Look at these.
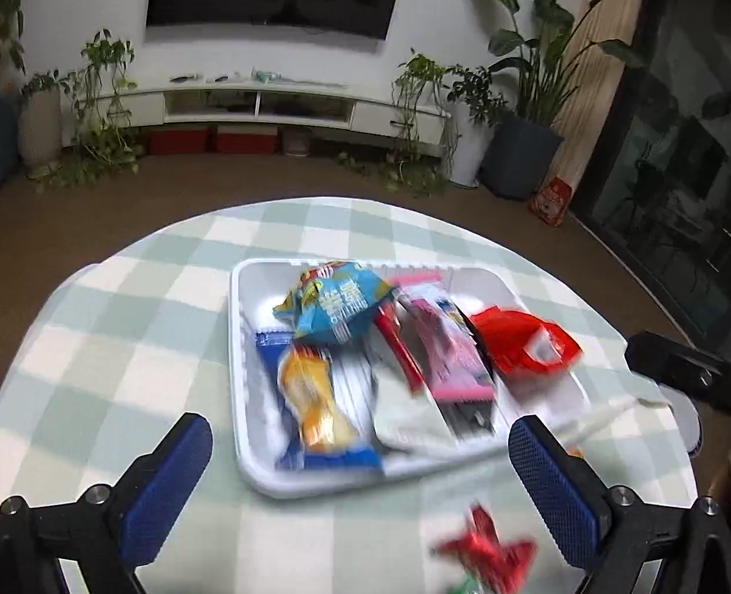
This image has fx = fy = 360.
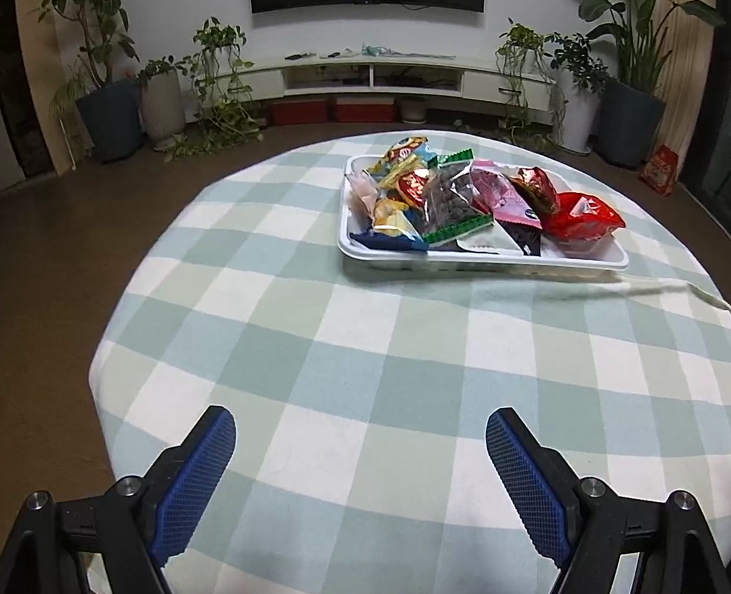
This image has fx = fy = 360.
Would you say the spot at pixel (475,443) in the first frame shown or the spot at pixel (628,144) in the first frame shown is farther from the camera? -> The spot at pixel (628,144) in the first frame shown is farther.
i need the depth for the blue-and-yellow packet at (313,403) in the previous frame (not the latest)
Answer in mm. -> Depth: 195 mm.
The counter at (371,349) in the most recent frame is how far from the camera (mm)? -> Roughly 253 mm.
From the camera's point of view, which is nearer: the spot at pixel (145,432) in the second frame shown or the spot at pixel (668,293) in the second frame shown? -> Closer: the spot at pixel (145,432) in the second frame shown
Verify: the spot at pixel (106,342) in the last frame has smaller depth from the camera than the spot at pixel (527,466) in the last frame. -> No.
